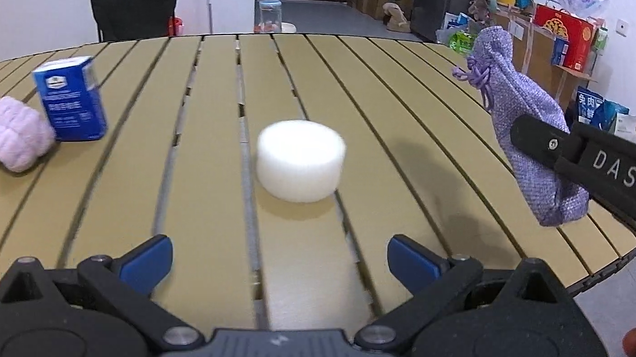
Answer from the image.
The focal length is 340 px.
What's the white foam puck's width?
58 millimetres
How far is the slatted table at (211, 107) from the small blue carton at (71, 100)?
140 millimetres
Between the white foam puck and the slatted table, which is nearer the lens?
The white foam puck
